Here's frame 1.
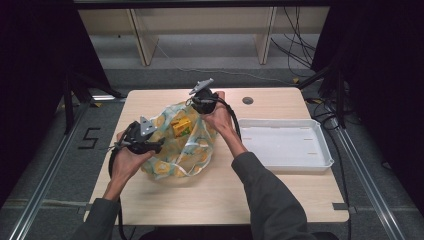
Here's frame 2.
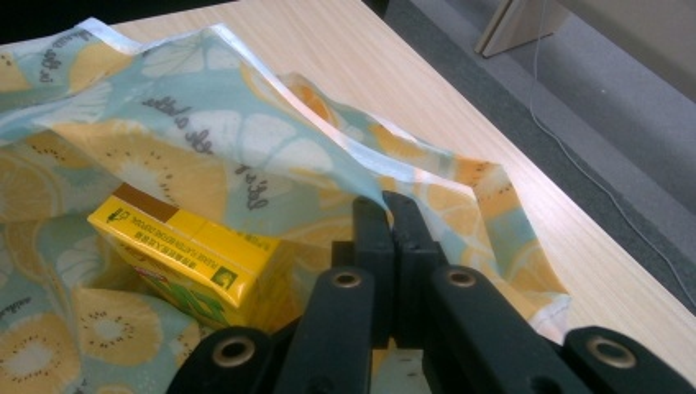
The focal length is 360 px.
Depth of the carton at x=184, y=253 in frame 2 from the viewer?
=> 12.4 cm
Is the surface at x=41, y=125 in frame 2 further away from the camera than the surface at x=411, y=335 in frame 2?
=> Yes
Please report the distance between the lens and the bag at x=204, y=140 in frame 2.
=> 9.4 cm
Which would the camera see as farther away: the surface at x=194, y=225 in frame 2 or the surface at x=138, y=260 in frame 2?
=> The surface at x=138, y=260 in frame 2
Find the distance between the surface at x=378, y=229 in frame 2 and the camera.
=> 8.5 cm
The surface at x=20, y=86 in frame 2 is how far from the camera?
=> 14.1 cm
